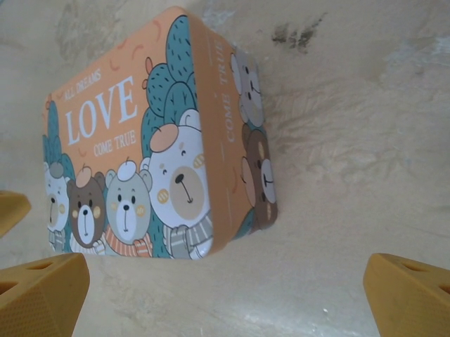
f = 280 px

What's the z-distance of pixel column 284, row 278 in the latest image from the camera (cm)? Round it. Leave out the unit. 18
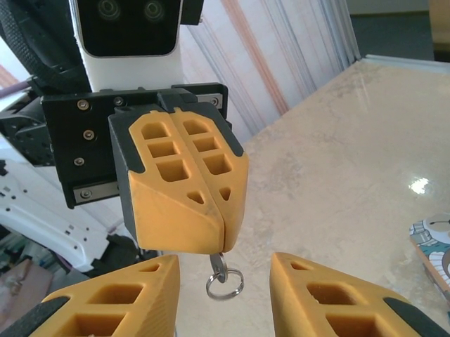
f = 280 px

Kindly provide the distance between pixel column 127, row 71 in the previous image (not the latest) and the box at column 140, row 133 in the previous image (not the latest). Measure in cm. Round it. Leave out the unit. 4
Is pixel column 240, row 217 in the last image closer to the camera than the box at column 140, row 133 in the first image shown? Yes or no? yes
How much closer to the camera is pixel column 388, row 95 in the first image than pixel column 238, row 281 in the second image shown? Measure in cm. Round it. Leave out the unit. 32
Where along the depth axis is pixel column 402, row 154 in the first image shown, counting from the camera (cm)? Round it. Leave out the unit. 14
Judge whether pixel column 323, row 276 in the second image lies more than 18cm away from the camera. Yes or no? no
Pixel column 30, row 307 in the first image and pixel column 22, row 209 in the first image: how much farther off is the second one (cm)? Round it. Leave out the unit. 20
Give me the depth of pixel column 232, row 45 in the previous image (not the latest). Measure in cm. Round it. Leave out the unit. 17
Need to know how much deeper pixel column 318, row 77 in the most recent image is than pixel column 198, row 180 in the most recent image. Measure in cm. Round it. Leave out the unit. 71
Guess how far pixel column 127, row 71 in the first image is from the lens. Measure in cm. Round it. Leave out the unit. 16
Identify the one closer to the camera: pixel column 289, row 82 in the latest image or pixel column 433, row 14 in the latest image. pixel column 433, row 14 in the latest image
